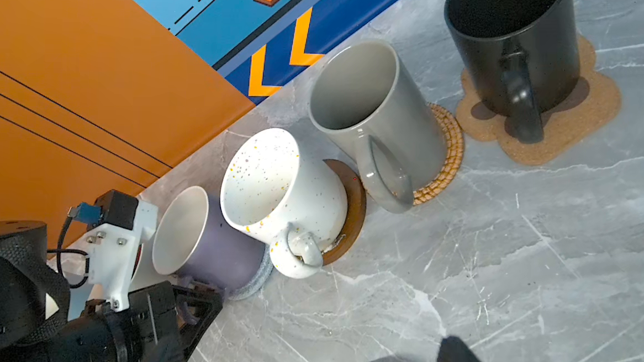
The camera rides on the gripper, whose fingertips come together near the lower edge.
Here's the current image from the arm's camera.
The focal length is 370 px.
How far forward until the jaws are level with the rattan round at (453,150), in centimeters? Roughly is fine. 24
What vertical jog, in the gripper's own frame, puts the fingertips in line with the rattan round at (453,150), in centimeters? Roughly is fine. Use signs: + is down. 7
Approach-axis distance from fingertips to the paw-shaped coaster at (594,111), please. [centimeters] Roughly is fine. 20
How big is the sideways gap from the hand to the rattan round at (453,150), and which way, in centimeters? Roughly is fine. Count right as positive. 13
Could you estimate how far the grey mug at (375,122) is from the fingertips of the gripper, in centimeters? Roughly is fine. 19
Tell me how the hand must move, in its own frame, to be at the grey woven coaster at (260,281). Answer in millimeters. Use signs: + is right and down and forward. [-55, 216, 234]
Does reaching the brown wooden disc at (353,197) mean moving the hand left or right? right
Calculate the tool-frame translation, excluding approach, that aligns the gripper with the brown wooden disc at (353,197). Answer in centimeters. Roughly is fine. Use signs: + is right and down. [4, 13]
